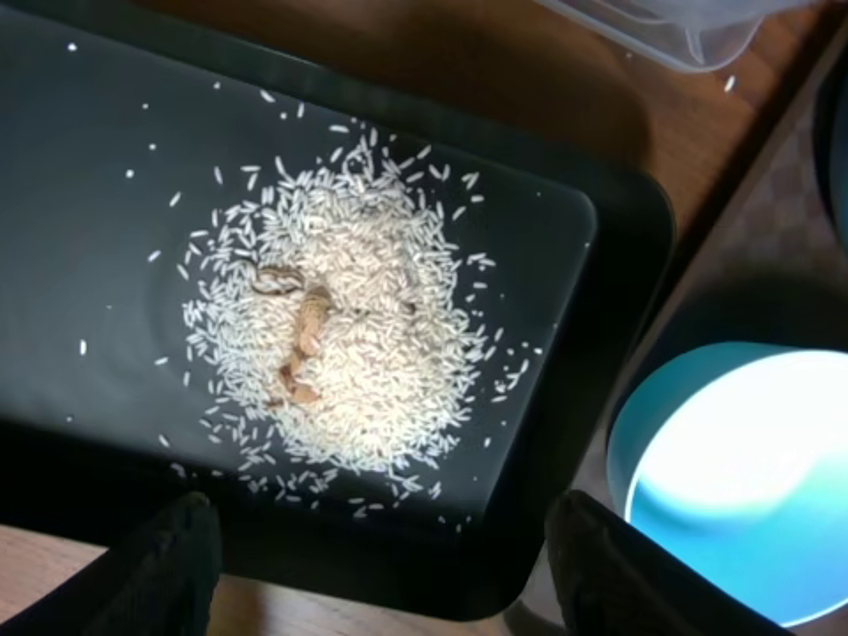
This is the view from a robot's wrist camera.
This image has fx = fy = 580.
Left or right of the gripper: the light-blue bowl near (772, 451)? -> Right
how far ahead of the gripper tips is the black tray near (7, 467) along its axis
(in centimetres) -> 11.3 centimetres
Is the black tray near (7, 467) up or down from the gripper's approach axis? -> Down
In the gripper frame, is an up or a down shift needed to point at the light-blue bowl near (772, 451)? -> Down
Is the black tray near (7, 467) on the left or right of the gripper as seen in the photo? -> Left
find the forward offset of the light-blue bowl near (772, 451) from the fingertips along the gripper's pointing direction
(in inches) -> 5.2 inches
